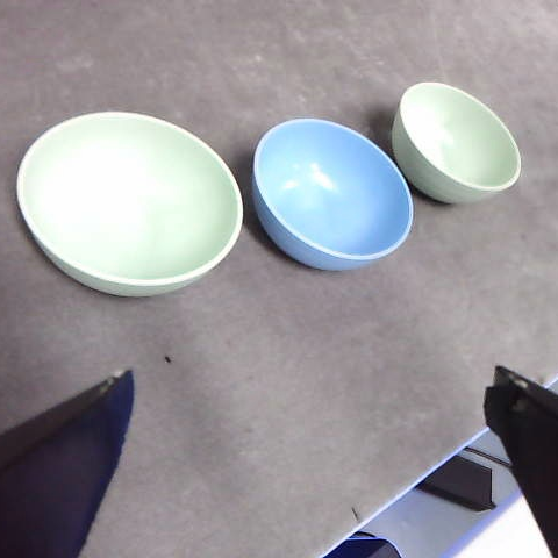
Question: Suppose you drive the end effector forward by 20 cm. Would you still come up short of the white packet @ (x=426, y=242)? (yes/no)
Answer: White packet not found

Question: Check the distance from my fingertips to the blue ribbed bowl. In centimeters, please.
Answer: About 35.8 cm

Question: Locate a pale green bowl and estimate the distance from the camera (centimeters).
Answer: (x=131, y=201), 39.1 cm

